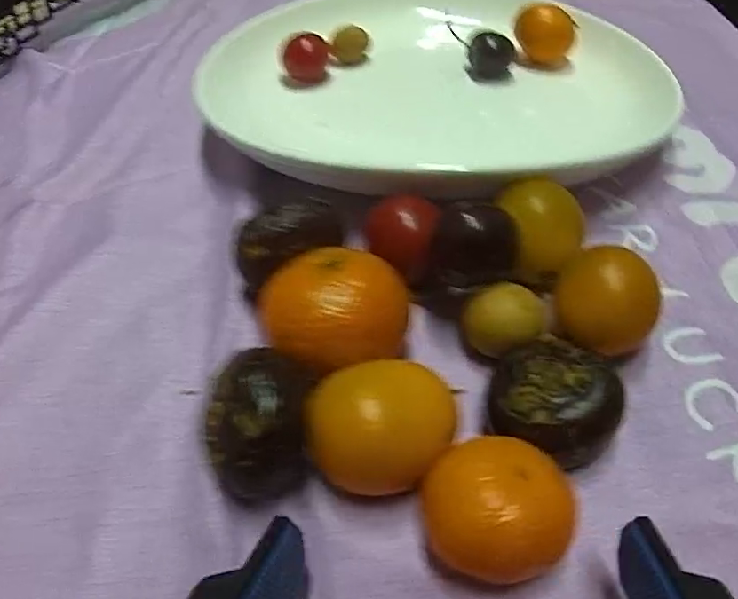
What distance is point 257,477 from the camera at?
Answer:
approximately 5 inches
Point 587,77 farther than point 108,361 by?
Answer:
approximately 5 inches
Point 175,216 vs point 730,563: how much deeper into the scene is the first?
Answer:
approximately 5 inches
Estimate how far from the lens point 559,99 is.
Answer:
approximately 11 inches
